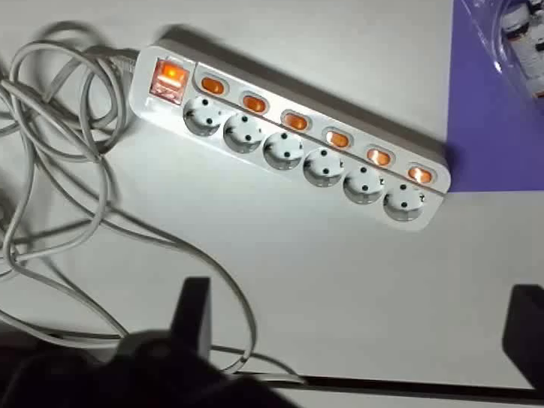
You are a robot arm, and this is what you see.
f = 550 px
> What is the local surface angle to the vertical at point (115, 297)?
90 degrees
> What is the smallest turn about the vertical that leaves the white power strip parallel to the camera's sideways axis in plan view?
21 degrees
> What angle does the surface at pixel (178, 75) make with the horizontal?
1 degree
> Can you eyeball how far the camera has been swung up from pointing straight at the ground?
27 degrees
